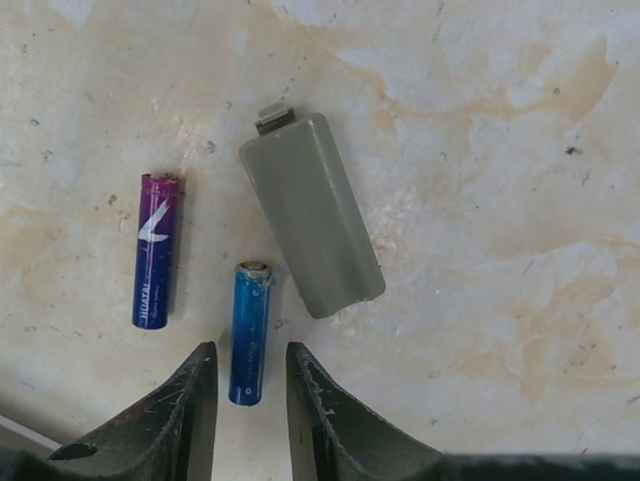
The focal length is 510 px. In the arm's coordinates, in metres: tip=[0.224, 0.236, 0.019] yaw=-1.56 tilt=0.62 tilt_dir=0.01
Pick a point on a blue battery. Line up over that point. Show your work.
Blue battery: at (253, 274)
Where the gripper would land: (252, 352)
Offset right in the picture ≈ 0.000 m
Offset up in the picture ≈ 0.025 m
Picture right, in the arm's axes = (cos(yaw), sin(yaw)) = (cos(-1.56), sin(-1.56)) = (0.011, -1.000)
Picture up, in the arm's axes = (-sin(yaw), cos(yaw)) = (1.000, 0.011)
Move = offset right × picture right + offset up × picture up = 0.000 × (0.011, -1.000) + 0.025 × (1.000, 0.011) = (0.025, 0.000) m
Target = tip + move = (0.224, 0.236) + (0.025, 0.000) = (0.249, 0.236) m
Length of the move = √(0.025² + 0.000²) = 0.025 m
Already lined up (within 0.02 m)? 0.025 ≥ 0.02, so no
